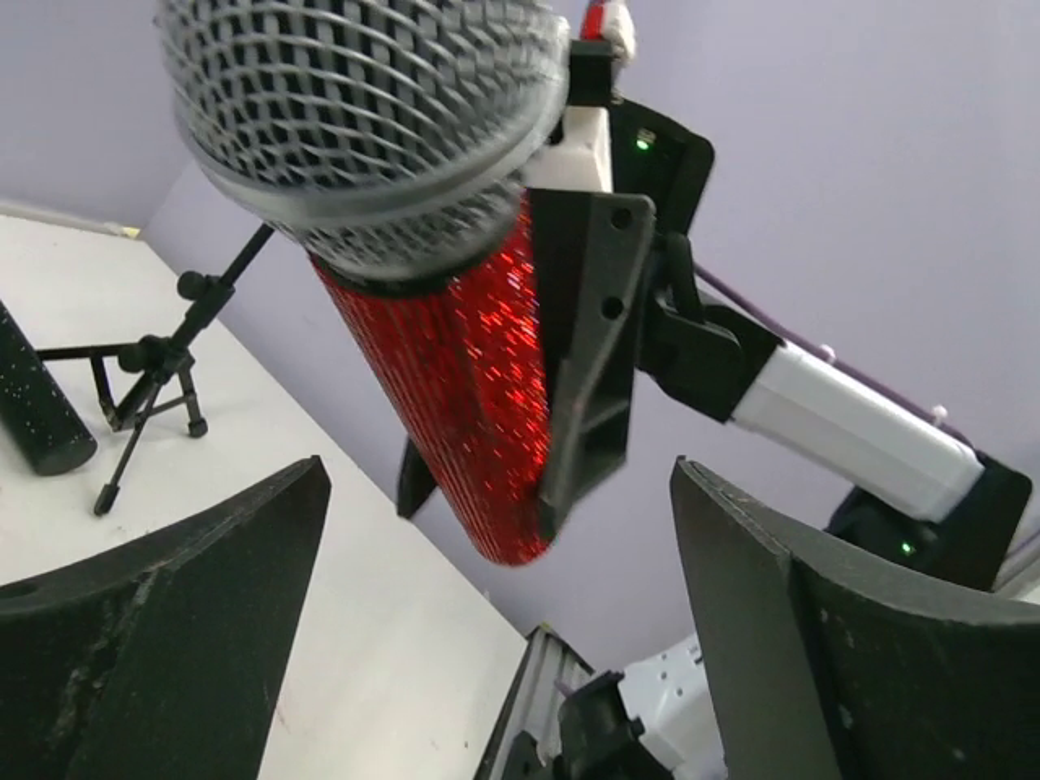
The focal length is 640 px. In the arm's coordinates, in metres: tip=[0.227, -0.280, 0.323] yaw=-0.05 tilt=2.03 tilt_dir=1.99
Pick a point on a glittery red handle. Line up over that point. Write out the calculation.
Glittery red handle: at (452, 353)
Where the gripper would land: (497, 477)
Offset right in the image ≈ -0.027 m
Offset up in the image ≈ -0.028 m, after correcting for the viewing angle (in raw pixels, the point is above the landing spot)
Image right, in the arm's axes = (cos(yaw), sin(yaw)) = (cos(-0.05), sin(-0.05)) = (0.999, -0.050)
Image up, in the arm's axes = (-sin(yaw), cos(yaw)) = (0.050, 0.999)
Move = offset right × image right + offset up × image up = -0.027 × (0.999, -0.050) + (-0.028) × (0.050, 0.999) = (-0.028, -0.027) m
Target = tip + move = (0.227, -0.280) + (-0.028, -0.027) = (0.199, -0.307) m
Length of the move = √((-0.028)² + (-0.027)²) = 0.039 m
Lined up already (within 0.02 m)? 0.039 ≥ 0.02, so no
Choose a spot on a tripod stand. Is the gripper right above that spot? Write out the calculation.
Tripod stand: at (156, 358)
Where the gripper would land: (497, 477)
Offset right in the image ≈ -0.186 m
Offset up in the image ≈ 0.336 m
Image right, in the arm's axes = (cos(yaw), sin(yaw)) = (cos(-0.05), sin(-0.05)) = (0.999, -0.050)
Image up, in the arm's axes = (-sin(yaw), cos(yaw)) = (0.050, 0.999)
Move = offset right × image right + offset up × image up = -0.186 × (0.999, -0.050) + 0.336 × (0.050, 0.999) = (-0.169, 0.345) m
Target = tip + move = (0.227, -0.280) + (-0.169, 0.345) = (0.058, 0.065) m
Length of the move = √((-0.169)² + 0.345²) = 0.384 m
Lined up (within 0.02 m)? 0.384 ≥ 0.02, so no
